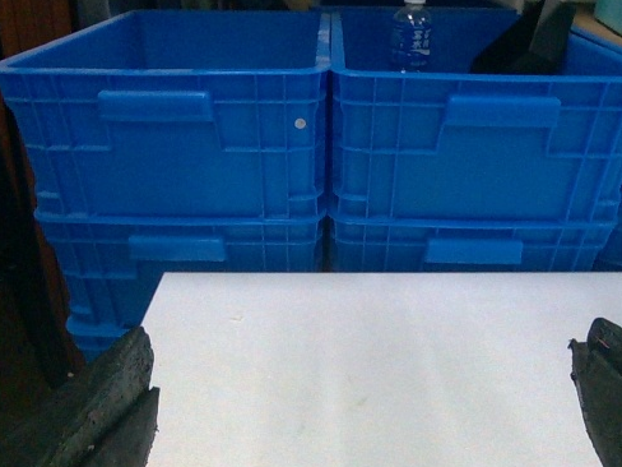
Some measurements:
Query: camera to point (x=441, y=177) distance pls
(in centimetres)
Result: 52.1 centimeters
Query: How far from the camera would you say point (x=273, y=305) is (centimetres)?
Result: 50.9 centimeters
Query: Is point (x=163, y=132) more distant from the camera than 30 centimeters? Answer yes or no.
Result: yes
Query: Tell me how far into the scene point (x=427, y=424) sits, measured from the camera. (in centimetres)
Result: 38.6 centimeters
